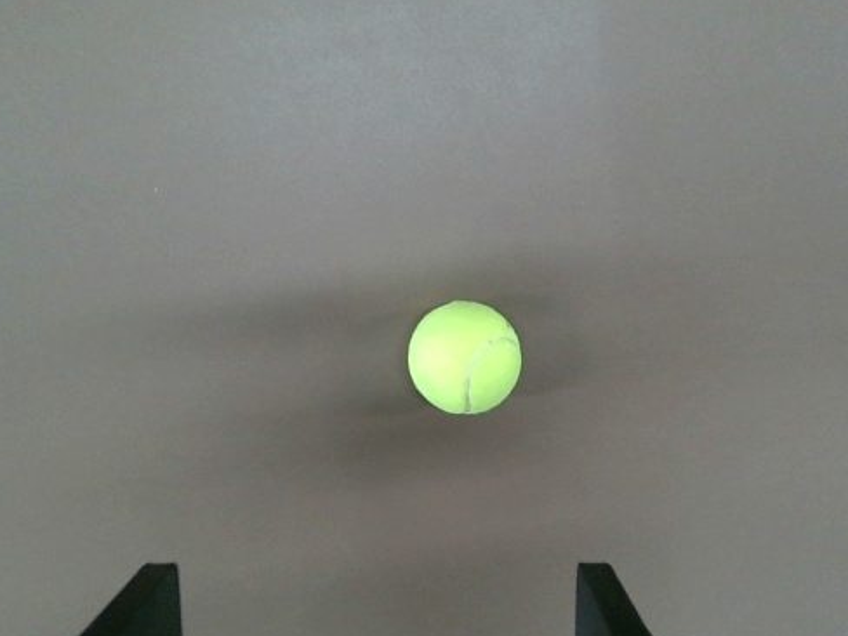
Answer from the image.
> Quick check: width of the tennis ball?
A: 4.2 cm B: 6.5 cm
B
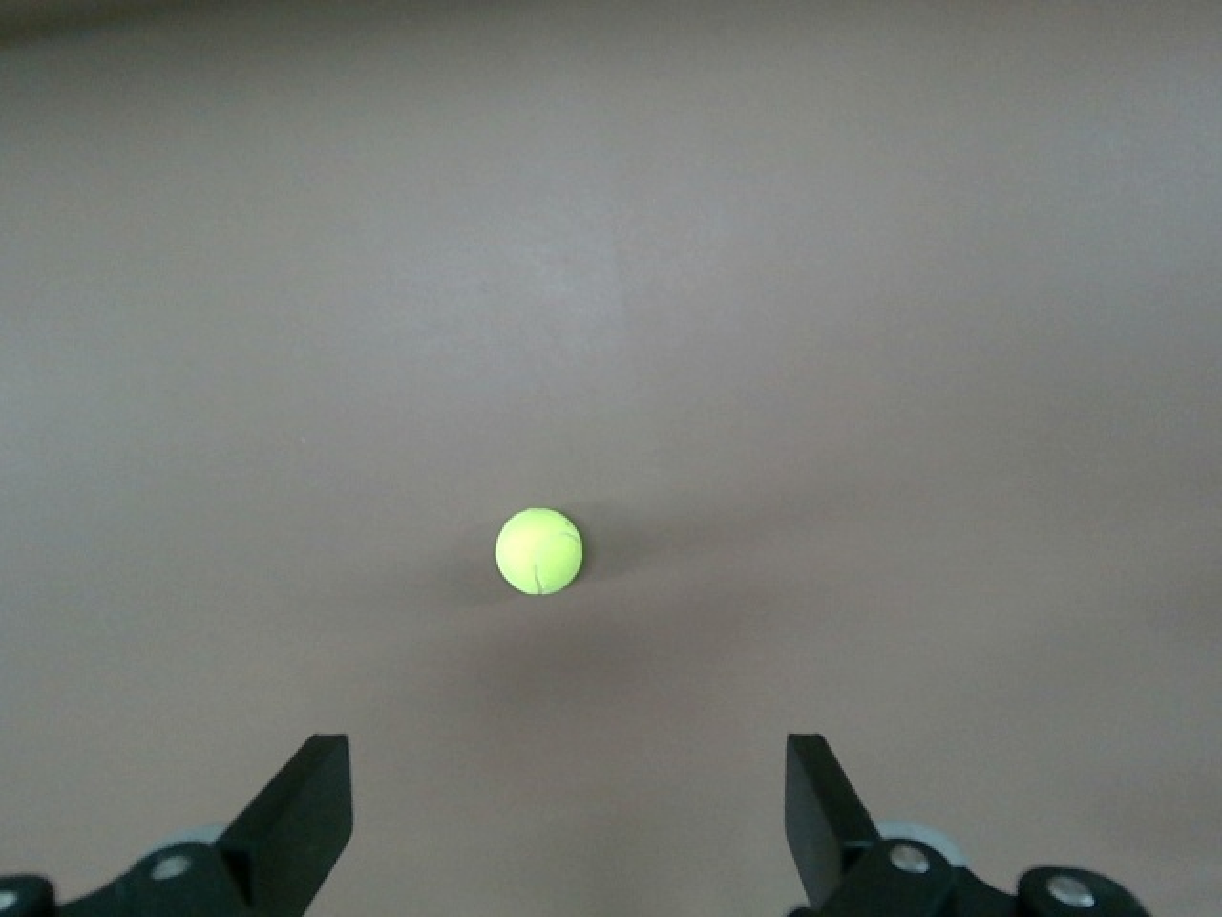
> Quick check: width of the ball?
A: 1.5 cm B: 0.7 cm C: 3.1 cm D: 6.6 cm
D
